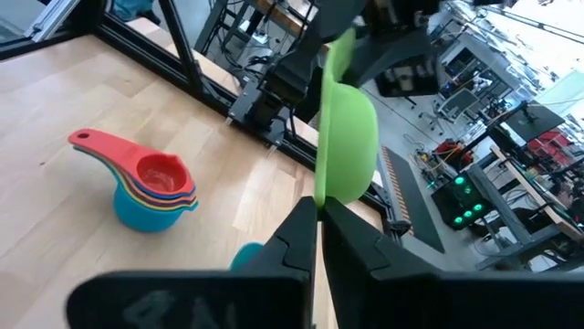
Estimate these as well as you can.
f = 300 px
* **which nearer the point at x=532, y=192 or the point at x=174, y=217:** The point at x=174, y=217.
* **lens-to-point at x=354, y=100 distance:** 0.13 m.
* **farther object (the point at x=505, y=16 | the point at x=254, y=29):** The point at x=505, y=16.
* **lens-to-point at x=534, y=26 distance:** 4.44 m.
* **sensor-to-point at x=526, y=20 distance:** 4.52 m.
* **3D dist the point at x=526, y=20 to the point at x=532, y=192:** 3.34 m.
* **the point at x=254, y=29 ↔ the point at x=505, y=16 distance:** 4.45 m.
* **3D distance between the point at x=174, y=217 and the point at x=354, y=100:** 0.28 m.
